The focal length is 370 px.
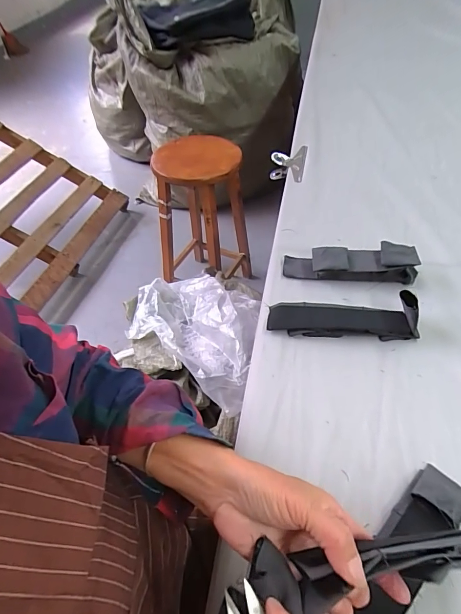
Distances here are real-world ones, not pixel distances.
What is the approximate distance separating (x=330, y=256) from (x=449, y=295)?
0.177 m

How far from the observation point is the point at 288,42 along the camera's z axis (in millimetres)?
1646

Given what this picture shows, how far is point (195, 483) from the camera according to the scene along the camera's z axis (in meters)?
0.293

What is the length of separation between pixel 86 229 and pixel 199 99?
0.772 metres

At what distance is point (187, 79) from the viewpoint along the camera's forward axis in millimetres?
1567

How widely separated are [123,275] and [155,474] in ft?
4.909

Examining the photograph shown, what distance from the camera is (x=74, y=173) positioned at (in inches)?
75.20

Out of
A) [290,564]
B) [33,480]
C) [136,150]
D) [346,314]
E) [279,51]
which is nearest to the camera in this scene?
[33,480]

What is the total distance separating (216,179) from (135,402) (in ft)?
2.876

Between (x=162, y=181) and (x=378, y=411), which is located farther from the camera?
(x=162, y=181)

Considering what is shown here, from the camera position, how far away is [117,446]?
0.322 meters

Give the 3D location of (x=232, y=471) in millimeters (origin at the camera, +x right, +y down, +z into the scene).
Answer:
(2, 127, 282)

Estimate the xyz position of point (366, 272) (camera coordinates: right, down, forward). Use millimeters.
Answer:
(198, -51, 537)

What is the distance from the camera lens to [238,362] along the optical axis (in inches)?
32.09

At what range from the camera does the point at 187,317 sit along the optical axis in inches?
37.93

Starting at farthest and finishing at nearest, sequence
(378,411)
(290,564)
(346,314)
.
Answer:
1. (346,314)
2. (378,411)
3. (290,564)

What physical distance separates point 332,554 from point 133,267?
1.633 meters

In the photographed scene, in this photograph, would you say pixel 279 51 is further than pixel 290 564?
Yes

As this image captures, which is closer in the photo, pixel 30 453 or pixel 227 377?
pixel 30 453

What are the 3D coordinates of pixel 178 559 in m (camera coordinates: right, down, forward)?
(-0.053, 0.254, 0.369)

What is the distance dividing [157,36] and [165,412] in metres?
1.827

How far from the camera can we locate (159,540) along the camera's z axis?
36.1 centimetres

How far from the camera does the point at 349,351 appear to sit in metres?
0.473
